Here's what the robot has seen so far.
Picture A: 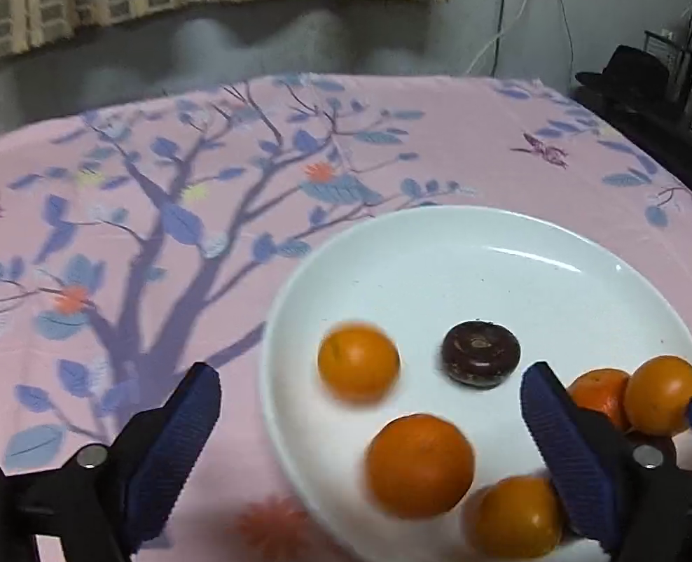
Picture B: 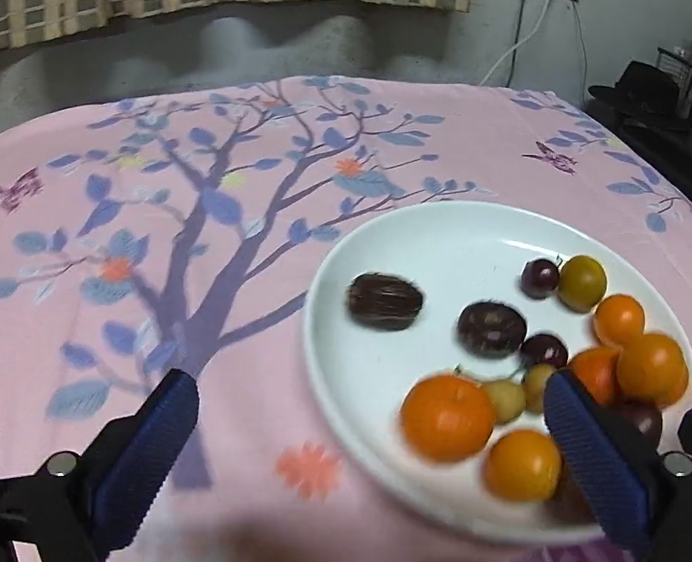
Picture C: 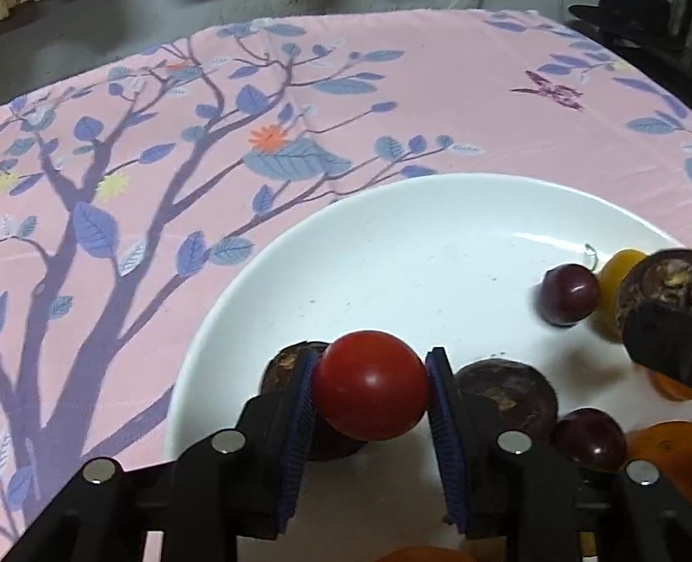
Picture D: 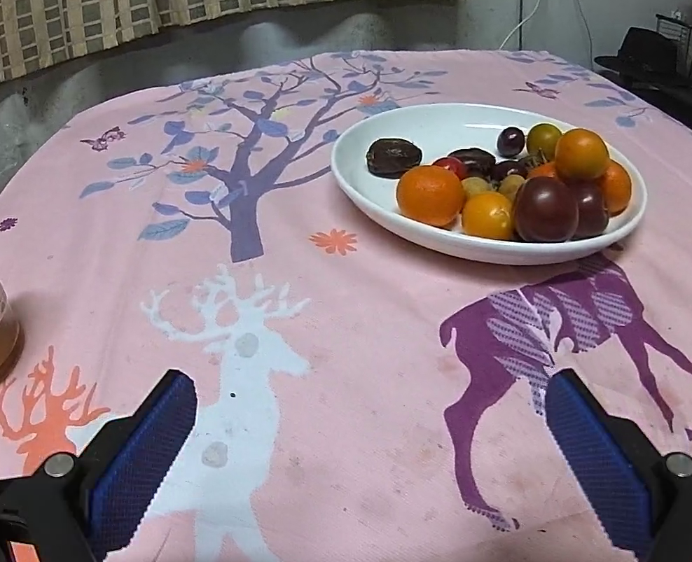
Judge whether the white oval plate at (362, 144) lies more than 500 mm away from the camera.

No

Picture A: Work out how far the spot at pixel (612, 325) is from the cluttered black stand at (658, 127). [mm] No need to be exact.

Roughly 962 mm

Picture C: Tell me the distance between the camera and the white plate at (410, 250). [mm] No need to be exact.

Roughly 199 mm

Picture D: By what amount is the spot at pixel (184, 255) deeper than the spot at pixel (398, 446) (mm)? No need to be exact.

Roughly 113 mm

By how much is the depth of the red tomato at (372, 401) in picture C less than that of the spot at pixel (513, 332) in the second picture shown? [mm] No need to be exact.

139 mm

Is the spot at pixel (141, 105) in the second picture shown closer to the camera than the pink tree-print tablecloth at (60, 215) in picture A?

No

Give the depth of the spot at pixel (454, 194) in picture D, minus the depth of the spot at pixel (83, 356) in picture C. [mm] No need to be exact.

95 mm

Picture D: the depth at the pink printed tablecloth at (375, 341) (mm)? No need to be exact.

Roughly 226 mm

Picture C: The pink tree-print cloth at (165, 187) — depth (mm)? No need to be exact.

Roughly 247 mm

